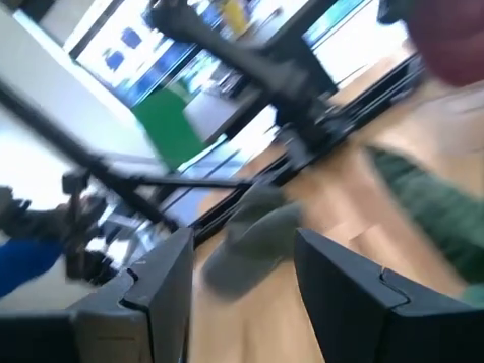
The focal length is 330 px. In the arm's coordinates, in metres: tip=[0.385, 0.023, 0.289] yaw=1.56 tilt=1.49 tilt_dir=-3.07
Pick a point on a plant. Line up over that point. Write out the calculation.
Plant: at (481, 232)
Spot straight below the gripper: below the picture
Error right in the picture ≈ 0.070 m
Error up in the picture ≈ 0.057 m
Picture right, in the arm's axes = (cos(yaw), sin(yaw)) = (cos(1.56), sin(1.56)) = (0.011, 1.000)
Picture up, in the arm's axes = (-sin(yaw), cos(yaw)) = (-1.000, 0.011)
Move = error right × picture right + error up × picture up = 0.070 × (0.011, 1.000) + 0.057 × (-1.000, 0.011) = (-0.056, 0.071) m
Target = tip + move = (0.385, 0.023) + (-0.056, 0.071) = (0.329, 0.094) m
Distance to move = √((-0.056)² + 0.071²) = 0.090 m
Lined up already (within 0.02 m)? 0.090 ≥ 0.02, so no
